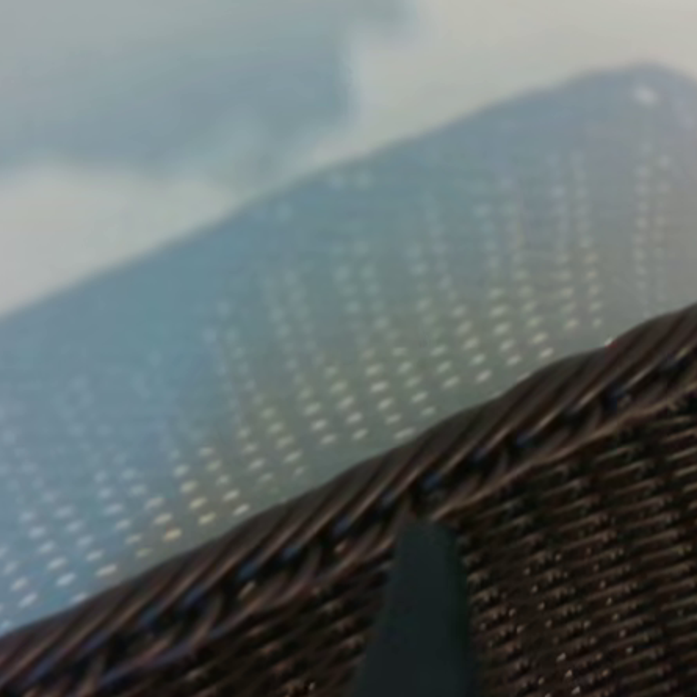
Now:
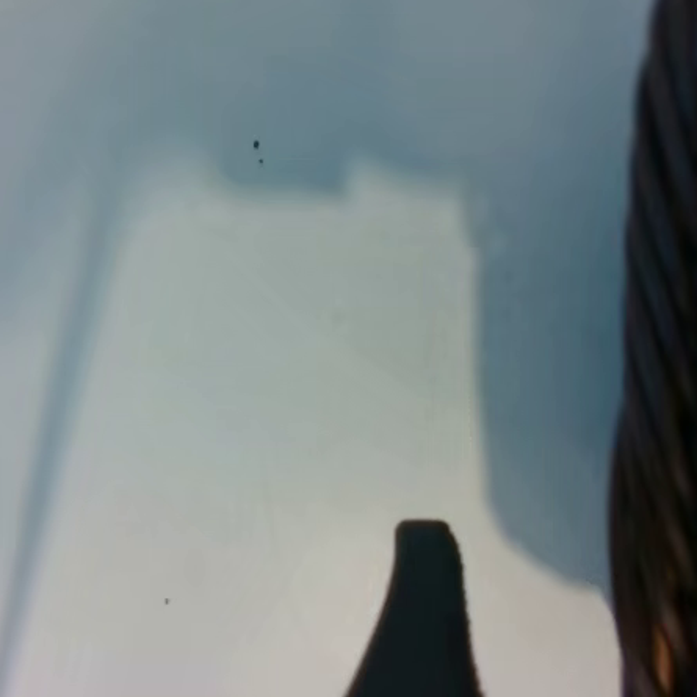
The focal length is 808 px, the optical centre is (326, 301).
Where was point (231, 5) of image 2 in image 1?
out of view
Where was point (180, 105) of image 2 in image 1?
out of view
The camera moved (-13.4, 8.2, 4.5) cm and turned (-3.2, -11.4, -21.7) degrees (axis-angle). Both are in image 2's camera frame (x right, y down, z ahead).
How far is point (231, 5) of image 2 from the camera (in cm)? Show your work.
In image 1: out of view, so can't triangulate
Depth by eye ~ 22.0 cm
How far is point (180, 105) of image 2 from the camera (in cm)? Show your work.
In image 1: out of view, so can't triangulate
Depth by eye ~ 22.0 cm
